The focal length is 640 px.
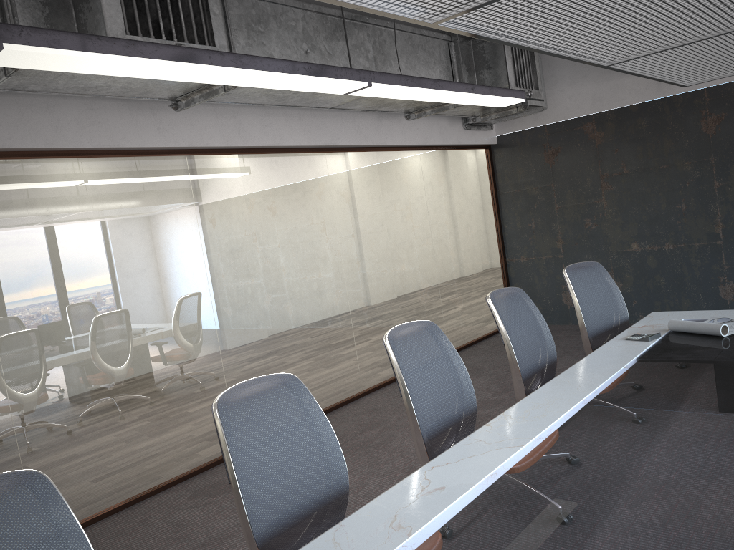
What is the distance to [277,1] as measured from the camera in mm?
4251

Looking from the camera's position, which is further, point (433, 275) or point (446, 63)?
point (433, 275)

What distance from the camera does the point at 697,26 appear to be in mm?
2853

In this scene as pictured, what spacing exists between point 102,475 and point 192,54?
2.91 m

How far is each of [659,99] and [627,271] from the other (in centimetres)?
196

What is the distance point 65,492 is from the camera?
4.06 m

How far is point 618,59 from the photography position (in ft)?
10.8

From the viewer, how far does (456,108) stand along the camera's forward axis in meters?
6.42

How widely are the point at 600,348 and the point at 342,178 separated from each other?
10.8ft

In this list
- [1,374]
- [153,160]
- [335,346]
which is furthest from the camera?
[335,346]

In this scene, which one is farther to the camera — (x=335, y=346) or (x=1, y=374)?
(x=335, y=346)

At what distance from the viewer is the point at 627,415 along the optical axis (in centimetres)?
257

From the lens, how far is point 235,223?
5.21 metres

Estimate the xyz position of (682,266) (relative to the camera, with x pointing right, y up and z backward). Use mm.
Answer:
(3547, 101, -7140)

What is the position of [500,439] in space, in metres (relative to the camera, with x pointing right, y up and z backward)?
(0.53, -0.65, -2.50)

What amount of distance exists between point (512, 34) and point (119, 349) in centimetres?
330

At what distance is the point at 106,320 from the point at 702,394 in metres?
3.60

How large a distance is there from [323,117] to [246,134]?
0.97 meters

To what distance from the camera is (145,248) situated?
15.0 feet

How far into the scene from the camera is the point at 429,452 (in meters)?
2.82

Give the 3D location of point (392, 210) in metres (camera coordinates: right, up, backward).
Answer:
(0.27, 0.69, -6.79)

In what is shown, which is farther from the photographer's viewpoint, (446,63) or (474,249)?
(474,249)

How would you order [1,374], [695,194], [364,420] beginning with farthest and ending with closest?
1. [695,194]
2. [364,420]
3. [1,374]
